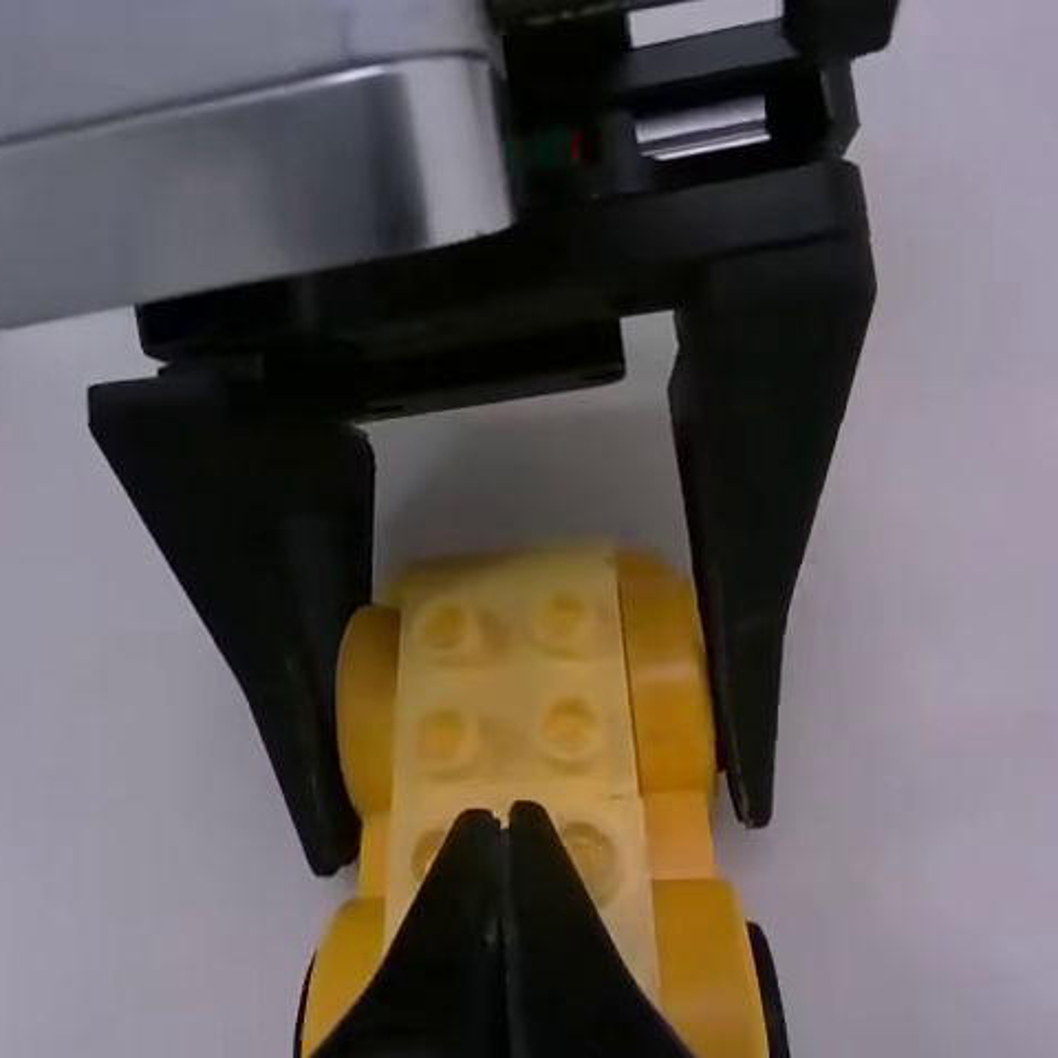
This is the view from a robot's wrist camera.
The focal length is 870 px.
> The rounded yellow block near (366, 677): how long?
31 mm
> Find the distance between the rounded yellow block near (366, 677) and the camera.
125 mm
